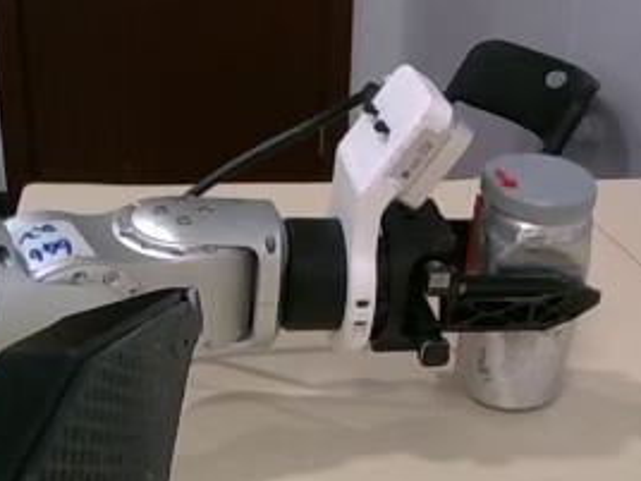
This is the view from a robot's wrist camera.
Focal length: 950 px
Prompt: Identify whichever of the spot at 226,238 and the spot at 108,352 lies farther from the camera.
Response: The spot at 226,238.

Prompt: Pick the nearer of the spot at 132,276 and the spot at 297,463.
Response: The spot at 132,276.

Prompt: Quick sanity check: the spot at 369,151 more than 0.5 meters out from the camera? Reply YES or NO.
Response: NO.

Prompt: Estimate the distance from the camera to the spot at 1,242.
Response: 0.342 meters.

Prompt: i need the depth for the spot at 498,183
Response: 0.404 meters.

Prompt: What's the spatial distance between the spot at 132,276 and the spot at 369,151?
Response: 0.101 meters.

